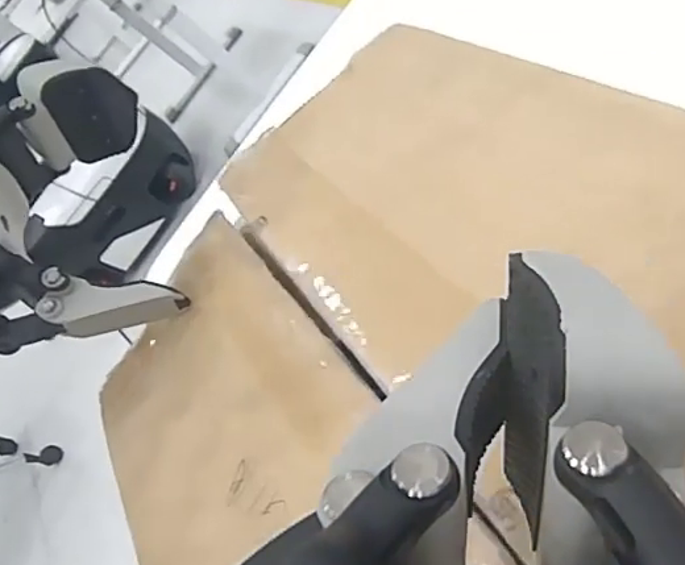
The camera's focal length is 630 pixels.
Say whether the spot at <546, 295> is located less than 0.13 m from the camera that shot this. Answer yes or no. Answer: yes
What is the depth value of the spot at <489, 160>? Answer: 0.210 m
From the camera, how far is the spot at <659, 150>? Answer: 0.162 m
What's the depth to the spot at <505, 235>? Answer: 0.188 m
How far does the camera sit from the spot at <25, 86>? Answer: 0.336 m
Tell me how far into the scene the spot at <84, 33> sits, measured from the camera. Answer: 3.823 m
